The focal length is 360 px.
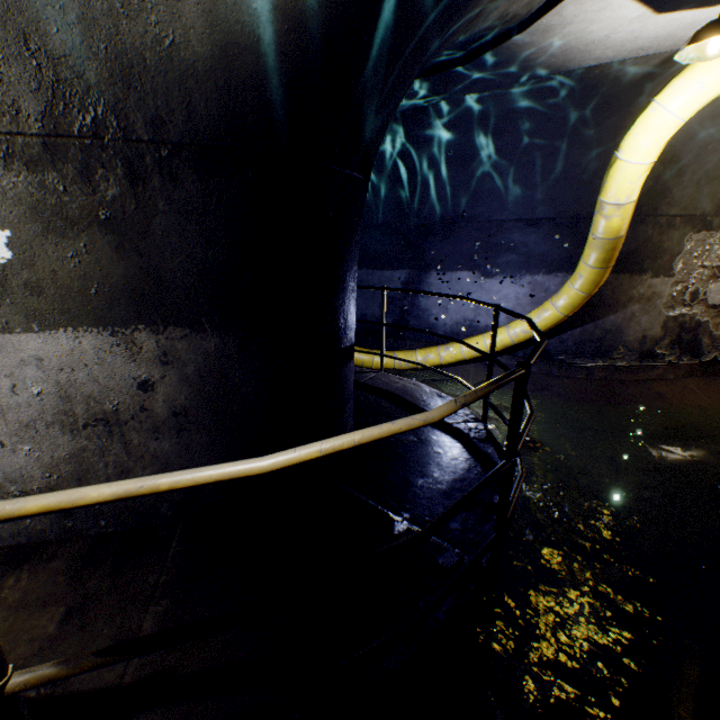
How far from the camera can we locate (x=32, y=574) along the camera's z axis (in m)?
2.04

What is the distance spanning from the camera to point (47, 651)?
1.65 metres

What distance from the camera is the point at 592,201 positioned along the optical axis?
573cm

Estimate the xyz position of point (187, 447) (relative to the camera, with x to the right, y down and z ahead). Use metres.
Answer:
(-1.10, 0.55, 2.29)

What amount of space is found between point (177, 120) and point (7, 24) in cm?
61

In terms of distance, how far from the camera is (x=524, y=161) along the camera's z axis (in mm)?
5793

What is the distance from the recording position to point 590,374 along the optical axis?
21.6 ft

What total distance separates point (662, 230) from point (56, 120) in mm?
7510

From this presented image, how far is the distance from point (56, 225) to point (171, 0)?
1.11 metres

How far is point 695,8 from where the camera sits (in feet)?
10.3

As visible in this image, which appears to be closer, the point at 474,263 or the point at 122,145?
the point at 122,145

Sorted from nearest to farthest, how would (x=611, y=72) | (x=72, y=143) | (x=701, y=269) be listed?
(x=72, y=143) → (x=611, y=72) → (x=701, y=269)

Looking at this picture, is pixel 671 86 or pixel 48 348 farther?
pixel 671 86

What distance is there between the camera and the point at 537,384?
21.8ft

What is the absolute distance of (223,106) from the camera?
1.71m

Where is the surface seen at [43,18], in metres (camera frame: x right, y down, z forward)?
(-1.22, -1.32, 1.39)

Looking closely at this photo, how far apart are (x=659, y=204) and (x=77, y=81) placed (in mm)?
7198

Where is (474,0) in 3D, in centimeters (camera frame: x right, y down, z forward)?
(77, -243, 243)

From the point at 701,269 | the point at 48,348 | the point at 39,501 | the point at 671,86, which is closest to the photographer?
the point at 39,501

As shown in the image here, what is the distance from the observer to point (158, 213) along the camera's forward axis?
183 centimetres

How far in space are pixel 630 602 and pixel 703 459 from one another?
10.6 feet

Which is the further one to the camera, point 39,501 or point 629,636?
point 629,636

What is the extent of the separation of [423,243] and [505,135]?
7.93 feet
